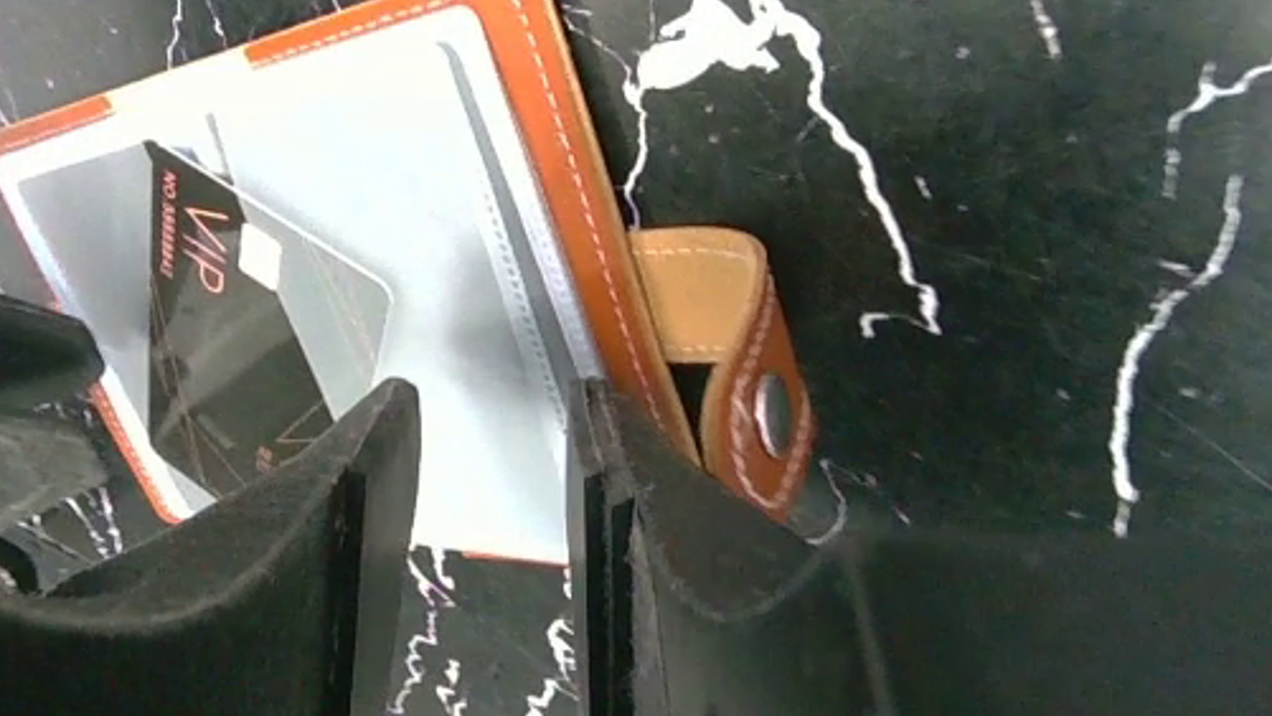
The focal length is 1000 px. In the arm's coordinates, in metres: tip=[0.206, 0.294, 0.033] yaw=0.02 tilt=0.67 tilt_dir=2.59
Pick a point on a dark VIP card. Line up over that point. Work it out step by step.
Dark VIP card: at (234, 402)
Going straight down, the gripper lands at: (533, 359)
Offset right in the picture ~ -0.070 m
Offset up in the picture ~ -0.035 m
Picture right, in the arm's axes = (cos(yaw), sin(yaw)) = (cos(0.02), sin(0.02)) = (1.000, 0.020)
Picture up, in the arm's axes = (-sin(yaw), cos(yaw)) = (-0.020, 1.000)
Move = offset right * picture right + offset up * picture up = -0.070 * (1.000, 0.020) + (-0.035) * (-0.020, 1.000) = (-0.069, -0.036) m
Target = tip + move = (0.206, 0.294) + (-0.069, -0.036) = (0.137, 0.258) m
Length of the move = sqrt((-0.069)**2 + (-0.036)**2) = 0.078 m
Lined up to begin with (within 0.02 m)? 0.078 >= 0.02, so no
